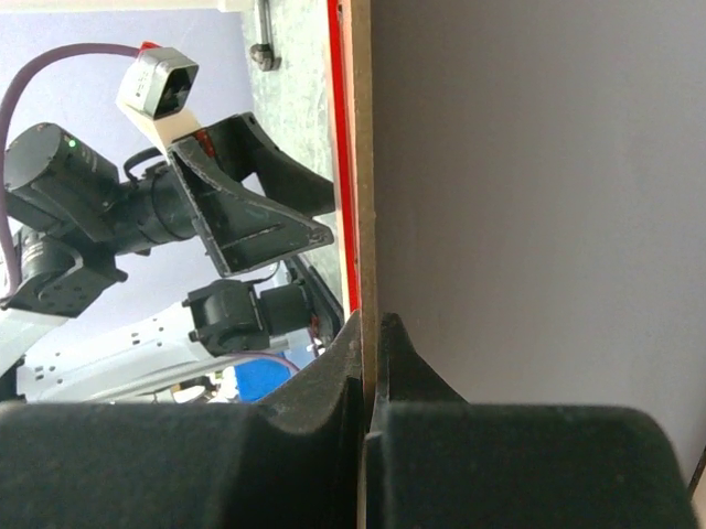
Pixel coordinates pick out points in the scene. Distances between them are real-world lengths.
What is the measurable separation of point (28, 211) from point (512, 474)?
1.387 ft

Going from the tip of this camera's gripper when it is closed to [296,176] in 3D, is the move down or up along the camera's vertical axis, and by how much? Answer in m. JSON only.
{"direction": "up", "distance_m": 0.094}

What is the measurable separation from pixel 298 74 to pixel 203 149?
0.174 metres

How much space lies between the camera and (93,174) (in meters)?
0.368

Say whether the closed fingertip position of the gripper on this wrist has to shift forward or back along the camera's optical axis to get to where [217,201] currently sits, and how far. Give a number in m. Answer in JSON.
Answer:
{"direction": "forward", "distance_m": 0.200}

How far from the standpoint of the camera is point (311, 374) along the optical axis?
94 millimetres

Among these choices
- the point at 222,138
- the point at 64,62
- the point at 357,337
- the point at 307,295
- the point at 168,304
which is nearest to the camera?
the point at 357,337

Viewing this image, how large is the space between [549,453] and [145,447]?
2.7 cm

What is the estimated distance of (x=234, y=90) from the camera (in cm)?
77.7

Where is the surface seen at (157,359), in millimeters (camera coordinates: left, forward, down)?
(224, 572, 110)

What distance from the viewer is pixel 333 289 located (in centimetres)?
56.6

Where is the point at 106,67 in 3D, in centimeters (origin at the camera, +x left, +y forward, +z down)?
(34.7, 70.7, -27.9)

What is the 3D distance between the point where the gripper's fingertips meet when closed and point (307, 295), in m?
0.492

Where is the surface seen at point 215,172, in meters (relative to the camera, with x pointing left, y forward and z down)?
(0.095, 0.343, -0.064)

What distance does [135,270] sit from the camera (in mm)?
855

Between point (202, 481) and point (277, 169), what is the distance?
15.90 inches

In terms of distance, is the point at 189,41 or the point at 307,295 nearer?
the point at 307,295

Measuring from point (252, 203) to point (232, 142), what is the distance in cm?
9.1

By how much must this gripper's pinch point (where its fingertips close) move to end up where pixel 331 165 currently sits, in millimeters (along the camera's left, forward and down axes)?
(28, 305, -111)

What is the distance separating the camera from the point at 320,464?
0.154 feet

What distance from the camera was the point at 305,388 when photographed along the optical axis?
8.7 centimetres

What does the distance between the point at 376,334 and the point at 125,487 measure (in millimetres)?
81

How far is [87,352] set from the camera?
1.879 feet

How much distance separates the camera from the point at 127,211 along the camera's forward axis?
0.395 m

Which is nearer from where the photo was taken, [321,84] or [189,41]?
[321,84]

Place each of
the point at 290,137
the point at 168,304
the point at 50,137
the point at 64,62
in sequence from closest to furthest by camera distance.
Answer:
the point at 50,137 → the point at 290,137 → the point at 64,62 → the point at 168,304

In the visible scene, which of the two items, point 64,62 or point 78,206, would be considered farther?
point 64,62
